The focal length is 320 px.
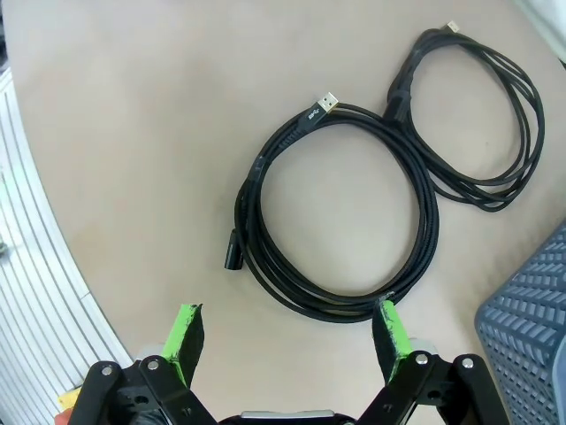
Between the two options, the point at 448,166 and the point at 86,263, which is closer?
the point at 448,166

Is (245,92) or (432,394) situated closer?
(432,394)

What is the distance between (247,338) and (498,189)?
0.266 meters

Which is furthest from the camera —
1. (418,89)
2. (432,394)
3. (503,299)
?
(418,89)

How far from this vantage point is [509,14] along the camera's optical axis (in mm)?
259

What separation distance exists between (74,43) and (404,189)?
1.295ft

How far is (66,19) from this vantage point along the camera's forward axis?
11.10 inches

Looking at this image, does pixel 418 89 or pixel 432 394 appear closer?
pixel 432 394

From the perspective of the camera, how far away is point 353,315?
0.250 m

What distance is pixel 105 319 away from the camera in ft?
0.867

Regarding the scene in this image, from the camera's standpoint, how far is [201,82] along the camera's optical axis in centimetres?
26.9

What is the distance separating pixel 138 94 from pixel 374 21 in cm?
24.2

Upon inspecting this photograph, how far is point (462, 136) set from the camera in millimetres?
257

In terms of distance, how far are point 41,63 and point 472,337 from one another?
22.45 inches

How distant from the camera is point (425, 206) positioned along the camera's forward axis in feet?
0.803

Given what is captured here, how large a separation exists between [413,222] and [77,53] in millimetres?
398

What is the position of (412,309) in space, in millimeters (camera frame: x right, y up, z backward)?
(112, -77, -254)

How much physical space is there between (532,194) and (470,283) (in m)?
0.117

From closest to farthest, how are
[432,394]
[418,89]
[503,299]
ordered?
1. [432,394]
2. [503,299]
3. [418,89]

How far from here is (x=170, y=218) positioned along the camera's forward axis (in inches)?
10.44

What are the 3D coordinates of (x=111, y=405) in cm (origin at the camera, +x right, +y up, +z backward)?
(-5.1, -5.5, -7.4)

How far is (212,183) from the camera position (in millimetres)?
264

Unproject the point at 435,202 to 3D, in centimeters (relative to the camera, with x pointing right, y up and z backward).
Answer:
(12.6, 1.4, -24.3)
